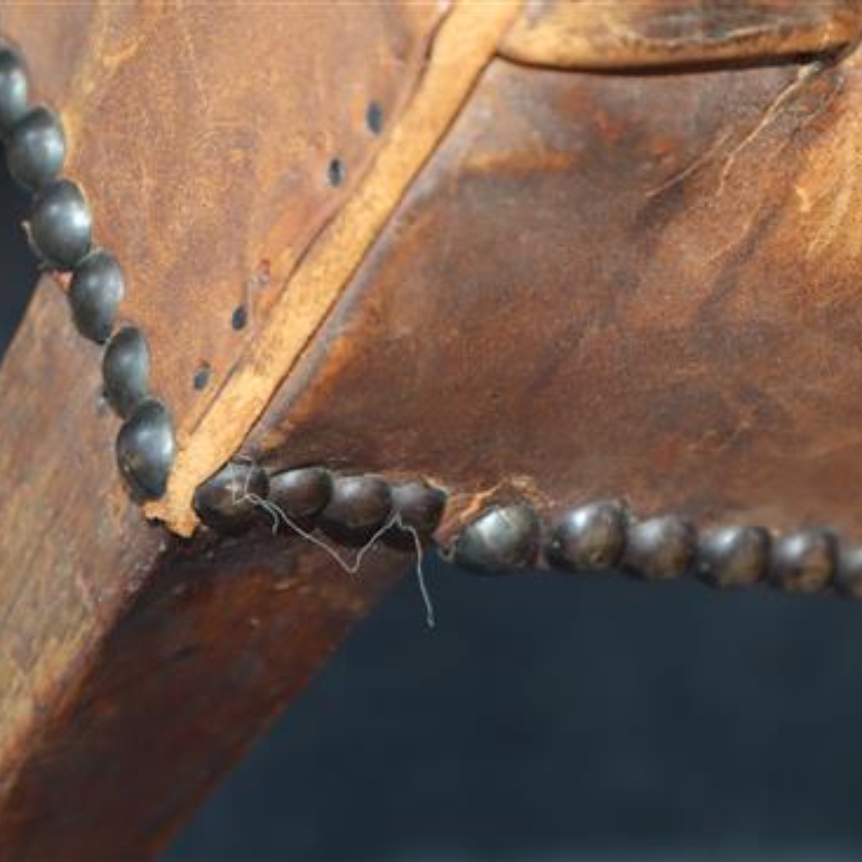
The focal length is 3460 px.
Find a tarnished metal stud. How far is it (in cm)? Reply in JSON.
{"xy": [146, 449], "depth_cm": 38.5}
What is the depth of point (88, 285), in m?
0.400
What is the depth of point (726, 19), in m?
0.367
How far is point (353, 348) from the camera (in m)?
0.372
